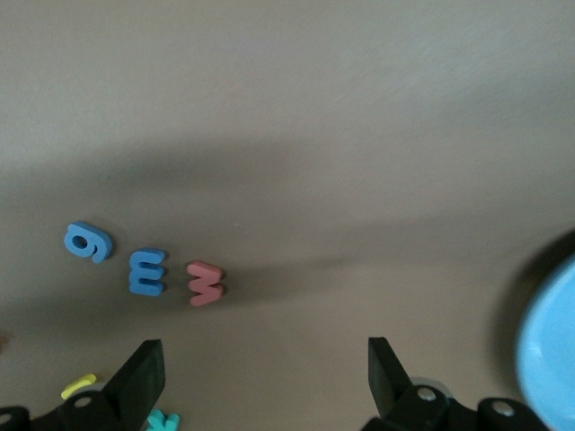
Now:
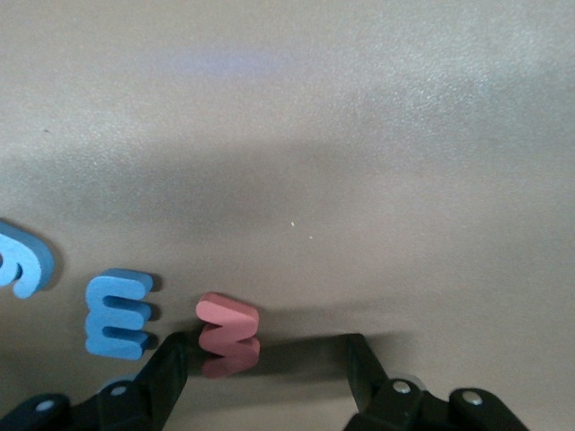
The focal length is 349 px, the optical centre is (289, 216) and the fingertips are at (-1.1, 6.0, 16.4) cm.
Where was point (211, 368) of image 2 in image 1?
[195, 300]
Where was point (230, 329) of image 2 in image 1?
[205, 279]
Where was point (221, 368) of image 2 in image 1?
[200, 300]
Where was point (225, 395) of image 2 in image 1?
[204, 309]
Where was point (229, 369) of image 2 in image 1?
[205, 300]
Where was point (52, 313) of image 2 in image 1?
[111, 271]
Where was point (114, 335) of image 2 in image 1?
[144, 283]
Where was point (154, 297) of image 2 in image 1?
[166, 263]
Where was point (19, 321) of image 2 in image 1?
[94, 275]
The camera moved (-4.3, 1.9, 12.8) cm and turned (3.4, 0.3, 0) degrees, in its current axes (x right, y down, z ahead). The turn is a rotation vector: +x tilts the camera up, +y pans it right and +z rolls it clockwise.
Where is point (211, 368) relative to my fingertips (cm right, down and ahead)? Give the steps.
Match in image 1: (195, 300)
Lens distortion: small
With the camera's turn undone = (195, 300) rotated by (-3.4, -0.3, 0) degrees = (191, 322)
Parallax in y = 322 − 368 = -46 px
Pixels from centre = 322 − 216 = 106 px
Depth = (focal length × move down − pixels from centre × move ahead) ÷ parallax = (349 × 1.9 − 106 × 12.8) ÷ (-46) = (663.1 − 1356.8) ÷ (-46) = -693.7 ÷ (-46) = 15.1 cm
Right of the camera = (x − centre x) × depth ÷ focal length = (211 − 289) × 15.1 ÷ 349 = -3.4 cm
Down from the camera = (y − centre y) × depth ÷ focal length = (368 − 216) × 15.1 ÷ 349 = 6.6 cm
From the fingertips = (right, down, depth) − fingertips = (-3.4, 6.6, 15.1) − (-1.1, 6.0, 16.4) = (-2.3, 0.6, -1.3) cm
Is that point where the fingertips would close? maybe
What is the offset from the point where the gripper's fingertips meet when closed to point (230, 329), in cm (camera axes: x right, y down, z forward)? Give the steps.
Match in image 1: (205, 279)
Lens distortion: small
With the camera's turn undone = (205, 279) rotated by (-3.4, -0.3, 0) degrees = (202, 301)
Parallax in x = 202 − 230 = -28 px
Pixels from centre = 202 − 289 = -87 px
Depth = (focal length × move right − pixels from centre × move ahead) ÷ parallax = (349 × (-4.3) − (-87) × 12.8) ÷ (-28) = (-1500.7 − (-1113.6)) ÷ (-28) = -387.1 ÷ (-28) = 13.8 cm
Right of the camera = (x − centre x) × depth ÷ focal length = (230 − 289) × 13.8 ÷ 349 = -2.3 cm
Down from the camera = (y − centre y) × depth ÷ focal length = (329 − 216) × 13.8 ÷ 349 = 4.5 cm
From the fingertips = (right, down, depth) − fingertips = (-2.3, 4.5, 13.8) − (-1.1, 6.0, 16.4) = (-1.2, -1.5, -2.6) cm
Is that point where the fingertips would close? maybe
